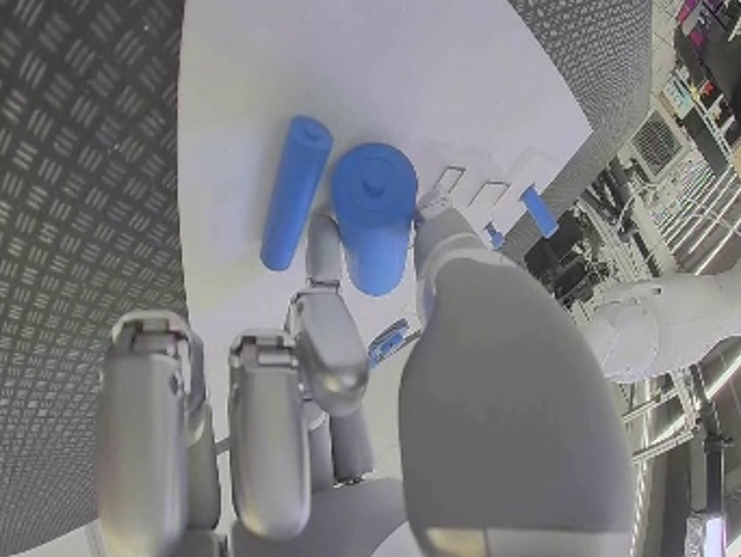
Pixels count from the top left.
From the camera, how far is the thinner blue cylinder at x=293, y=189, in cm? About 9.6 centimetres
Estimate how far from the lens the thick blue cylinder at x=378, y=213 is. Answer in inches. About 4.4 inches
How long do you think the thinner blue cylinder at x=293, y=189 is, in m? About 0.054 metres
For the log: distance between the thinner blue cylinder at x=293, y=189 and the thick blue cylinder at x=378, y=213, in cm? About 3.3 centimetres
